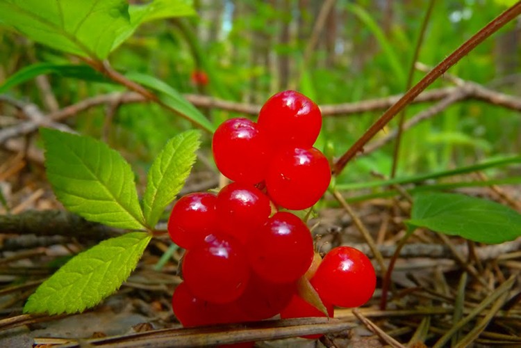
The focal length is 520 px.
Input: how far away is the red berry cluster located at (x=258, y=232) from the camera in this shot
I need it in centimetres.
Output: 5.7 centimetres
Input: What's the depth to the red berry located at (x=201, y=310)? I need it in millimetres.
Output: 61 millimetres
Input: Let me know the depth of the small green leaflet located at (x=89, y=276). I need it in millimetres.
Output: 62 millimetres
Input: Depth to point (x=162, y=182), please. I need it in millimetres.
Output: 66 millimetres
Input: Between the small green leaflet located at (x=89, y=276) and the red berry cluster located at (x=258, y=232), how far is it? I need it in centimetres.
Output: 2.2 centimetres
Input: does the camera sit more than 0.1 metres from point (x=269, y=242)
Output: No
